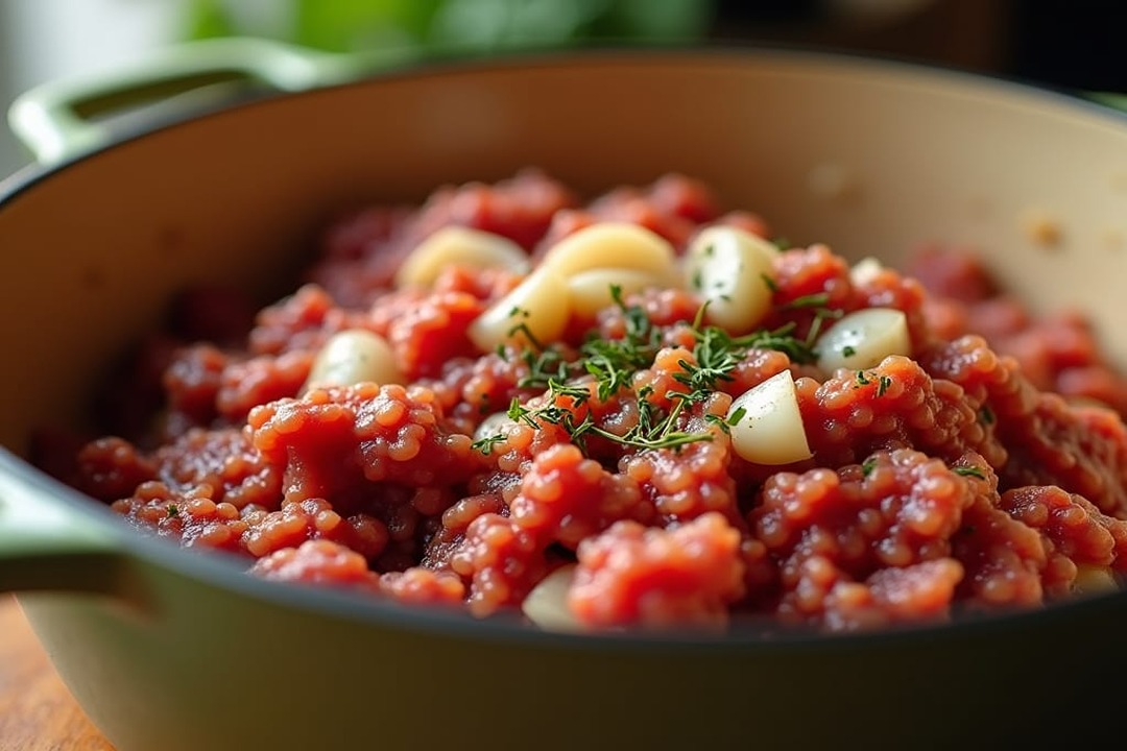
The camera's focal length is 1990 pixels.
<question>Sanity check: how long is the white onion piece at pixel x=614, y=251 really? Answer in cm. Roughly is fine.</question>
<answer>3</answer>
